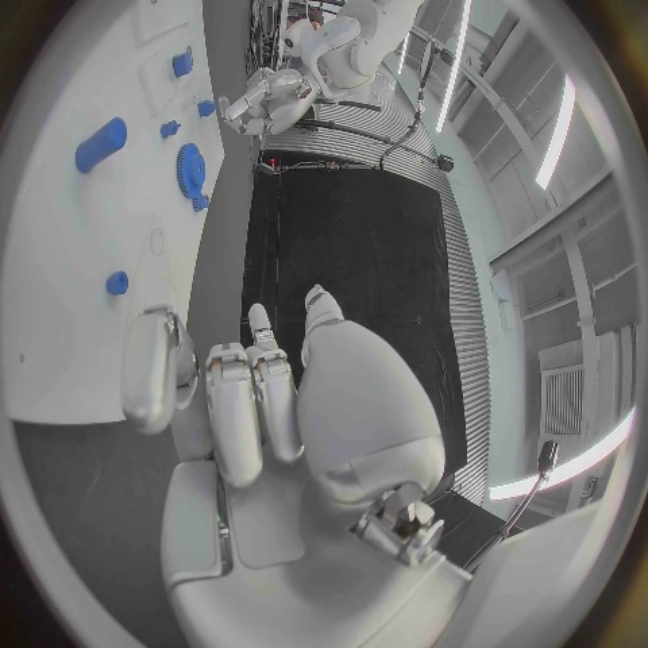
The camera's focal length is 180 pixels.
<question>How far does the camera sit from pixel x=377, y=258 in centimeters? Just the number.</question>
<answer>98.4</answer>
<question>How far does the camera sit from pixel x=467, y=201 in centimeters? Just the number.</question>
<answer>140.3</answer>
<question>How far does the camera sit from pixel x=157, y=285 in centimeters? Just the number.</question>
<answer>14.9</answer>
